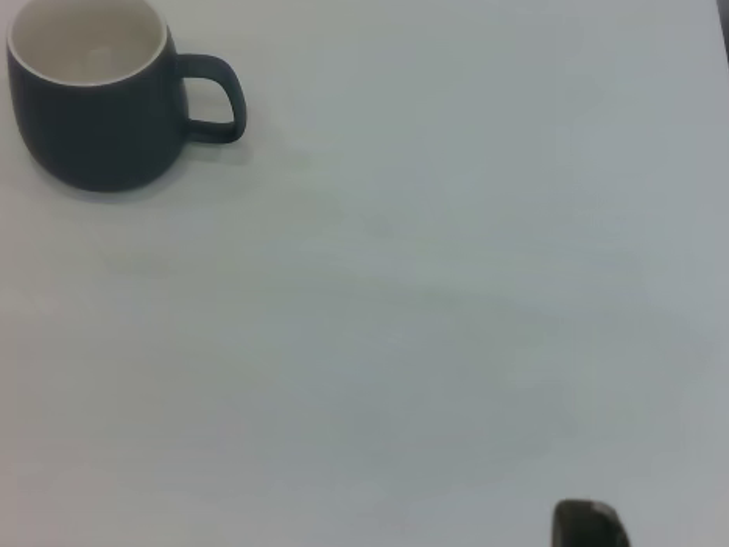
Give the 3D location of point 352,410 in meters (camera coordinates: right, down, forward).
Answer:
(-0.006, 0.075, 0.514)

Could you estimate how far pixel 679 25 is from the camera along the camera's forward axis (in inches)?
27.65

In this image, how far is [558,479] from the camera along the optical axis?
1.647 feet

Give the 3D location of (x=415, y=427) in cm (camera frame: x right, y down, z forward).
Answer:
(2.7, 8.4, 51.1)

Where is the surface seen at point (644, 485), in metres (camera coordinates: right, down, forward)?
(0.151, 0.115, 0.504)

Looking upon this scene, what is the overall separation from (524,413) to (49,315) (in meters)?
0.27

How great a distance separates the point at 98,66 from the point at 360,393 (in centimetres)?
24.3

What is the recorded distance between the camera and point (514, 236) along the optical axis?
58.6 centimetres

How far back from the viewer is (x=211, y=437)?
499 millimetres

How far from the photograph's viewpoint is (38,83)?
500mm

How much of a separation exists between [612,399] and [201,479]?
0.757ft

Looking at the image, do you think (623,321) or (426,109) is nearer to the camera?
(623,321)

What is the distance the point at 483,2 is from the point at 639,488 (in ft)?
1.22

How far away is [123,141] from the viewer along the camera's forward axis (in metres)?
0.54

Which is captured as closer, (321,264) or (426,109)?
(321,264)

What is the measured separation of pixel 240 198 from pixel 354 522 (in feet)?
0.70

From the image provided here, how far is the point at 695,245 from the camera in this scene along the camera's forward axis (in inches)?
23.40

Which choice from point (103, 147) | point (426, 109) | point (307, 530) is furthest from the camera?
point (426, 109)

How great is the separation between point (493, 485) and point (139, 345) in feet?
0.68

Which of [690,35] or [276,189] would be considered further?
[690,35]

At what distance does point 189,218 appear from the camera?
57.2 centimetres

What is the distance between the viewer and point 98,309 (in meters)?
0.53

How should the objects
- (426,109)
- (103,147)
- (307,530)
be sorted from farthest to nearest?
1. (426,109)
2. (103,147)
3. (307,530)
